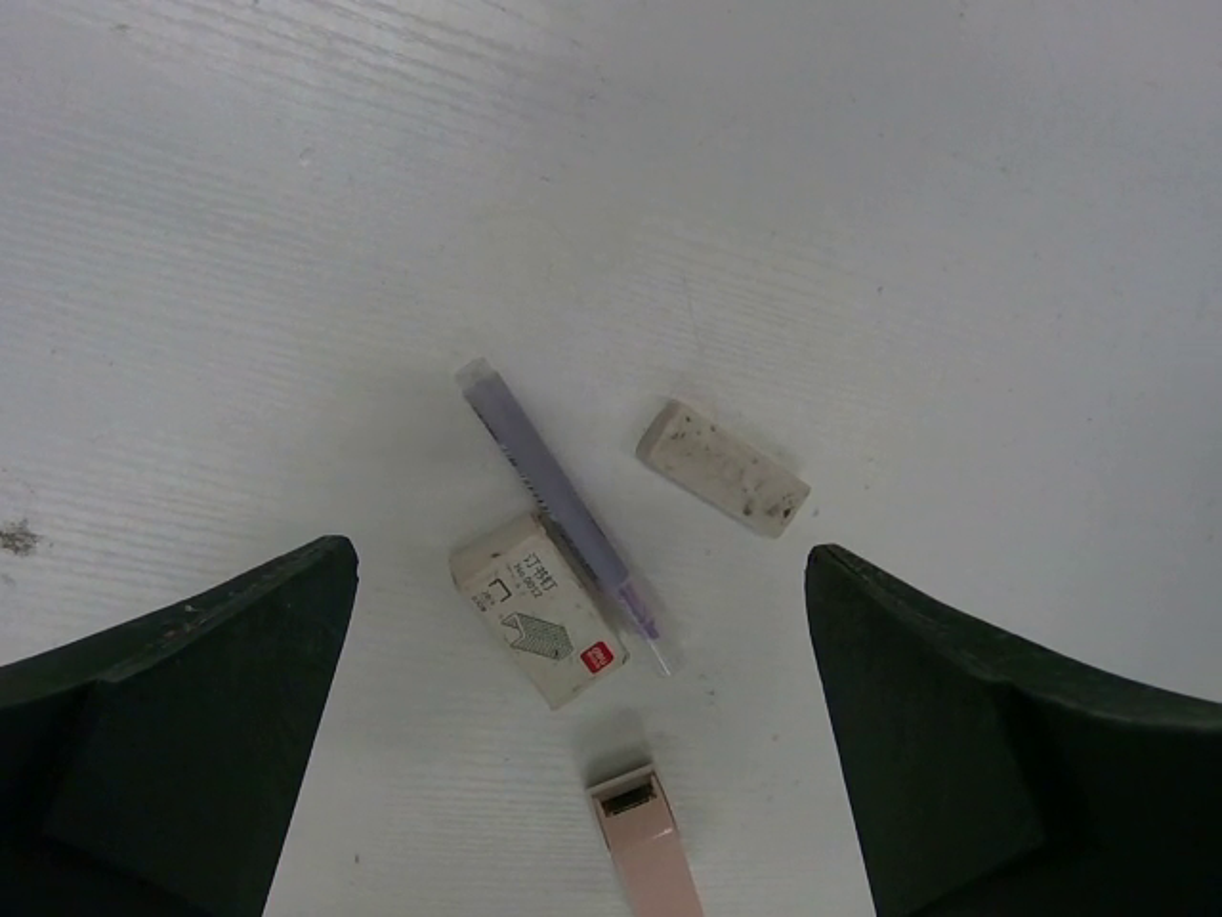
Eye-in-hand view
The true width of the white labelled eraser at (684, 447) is 2 centimetres.
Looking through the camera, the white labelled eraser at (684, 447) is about 22 centimetres away.
